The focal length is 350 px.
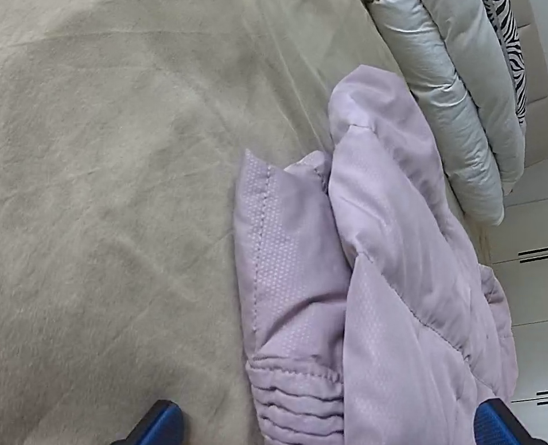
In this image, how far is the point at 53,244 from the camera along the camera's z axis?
0.082m

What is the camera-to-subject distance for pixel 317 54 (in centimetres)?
28.0

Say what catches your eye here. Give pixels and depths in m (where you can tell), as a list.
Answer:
- lilac quilted puffer jacket (385, 337)
- folded white duvet (442, 50): 0.629 m
- bed (58, 176): 0.084 m

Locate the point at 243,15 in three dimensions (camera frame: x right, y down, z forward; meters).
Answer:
(-0.022, -0.121, 0.178)

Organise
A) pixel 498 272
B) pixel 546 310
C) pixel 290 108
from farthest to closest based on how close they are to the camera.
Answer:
pixel 498 272 > pixel 546 310 > pixel 290 108

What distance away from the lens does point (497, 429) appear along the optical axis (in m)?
0.071

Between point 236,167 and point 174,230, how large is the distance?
0.046 metres

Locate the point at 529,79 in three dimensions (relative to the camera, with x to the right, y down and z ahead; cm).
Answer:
(118.9, -79.3, 130.0)

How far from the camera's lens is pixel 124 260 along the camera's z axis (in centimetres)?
9.7

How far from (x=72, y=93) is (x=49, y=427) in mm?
94

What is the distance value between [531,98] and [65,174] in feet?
6.394

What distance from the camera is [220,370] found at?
0.389 ft

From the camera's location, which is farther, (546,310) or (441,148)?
(546,310)

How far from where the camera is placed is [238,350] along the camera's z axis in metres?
0.128

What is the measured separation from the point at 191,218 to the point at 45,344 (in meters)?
0.068

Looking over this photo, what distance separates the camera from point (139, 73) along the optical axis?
0.116 m

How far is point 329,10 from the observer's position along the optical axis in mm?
356

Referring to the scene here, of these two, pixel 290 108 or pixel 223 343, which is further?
pixel 290 108
